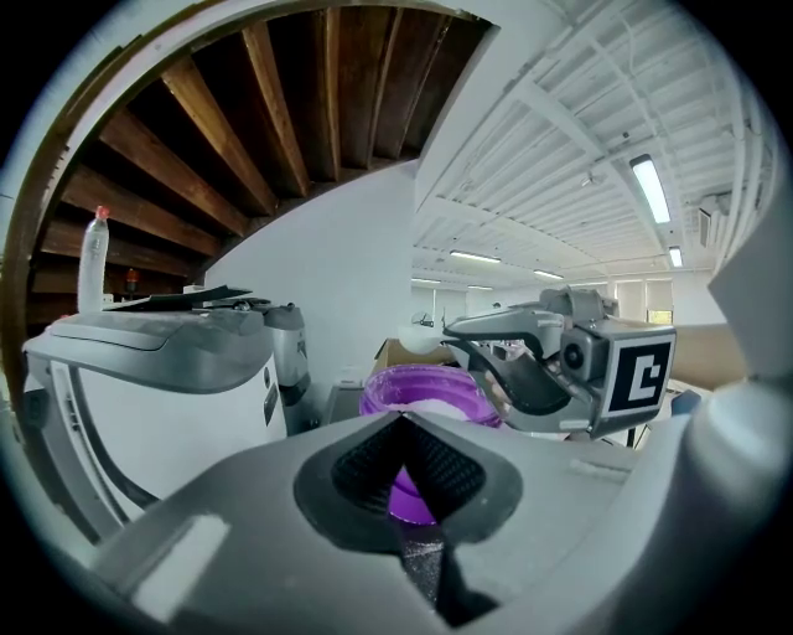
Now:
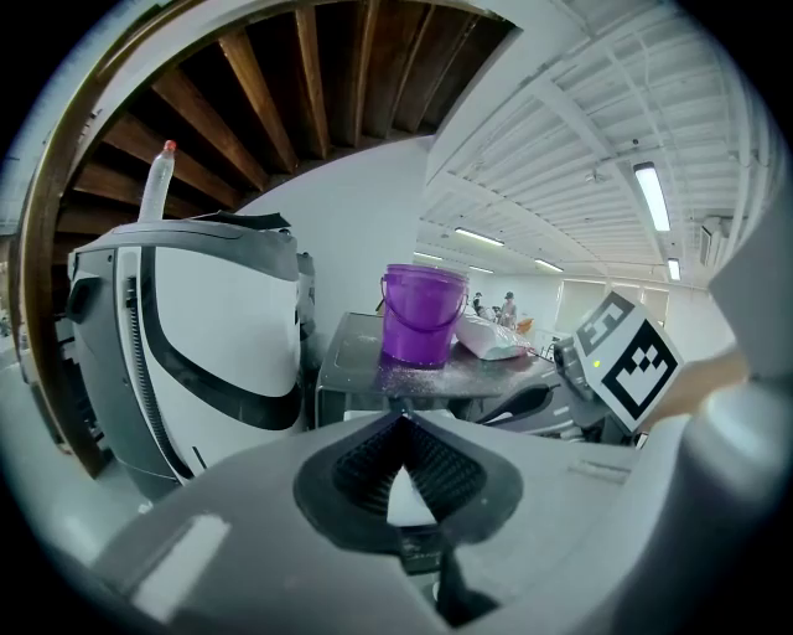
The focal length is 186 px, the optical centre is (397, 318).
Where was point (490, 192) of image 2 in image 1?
[481, 211]
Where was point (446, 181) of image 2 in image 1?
[436, 206]
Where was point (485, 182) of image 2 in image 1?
[475, 202]
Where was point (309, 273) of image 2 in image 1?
[295, 327]
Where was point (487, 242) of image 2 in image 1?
[484, 261]
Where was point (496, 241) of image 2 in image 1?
[492, 258]
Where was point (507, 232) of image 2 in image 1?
[503, 248]
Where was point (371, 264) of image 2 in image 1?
[366, 302]
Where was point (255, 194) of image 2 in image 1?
[236, 240]
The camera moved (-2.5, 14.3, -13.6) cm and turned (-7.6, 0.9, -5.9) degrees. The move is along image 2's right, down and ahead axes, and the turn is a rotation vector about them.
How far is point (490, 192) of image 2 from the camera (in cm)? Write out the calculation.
Same point in image 1: (481, 211)
Lens distortion: too large to triangulate
Depth ≈ 219.6 cm
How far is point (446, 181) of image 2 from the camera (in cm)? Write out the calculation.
Same point in image 1: (436, 206)
Lens distortion: too large to triangulate
Depth ≈ 203.9 cm
